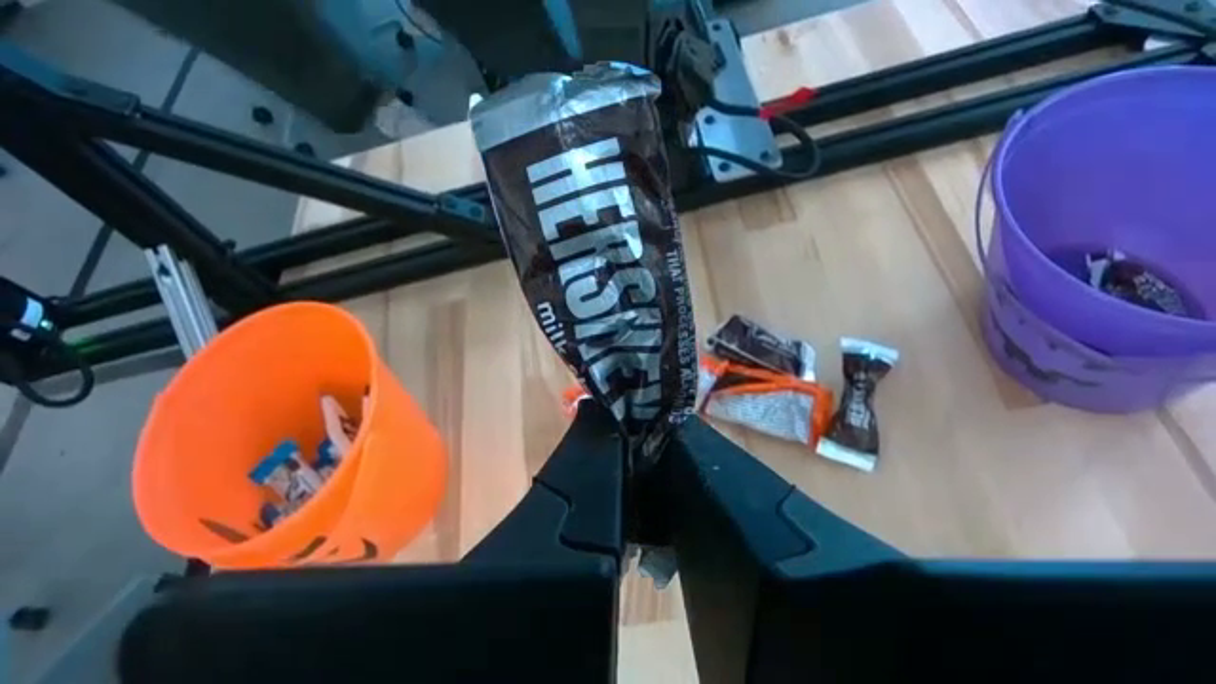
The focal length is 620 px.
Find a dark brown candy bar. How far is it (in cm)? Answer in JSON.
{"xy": [567, 135], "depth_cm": 9.0}
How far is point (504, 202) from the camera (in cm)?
9.4
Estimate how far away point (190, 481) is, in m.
0.356
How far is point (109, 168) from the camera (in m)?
0.395
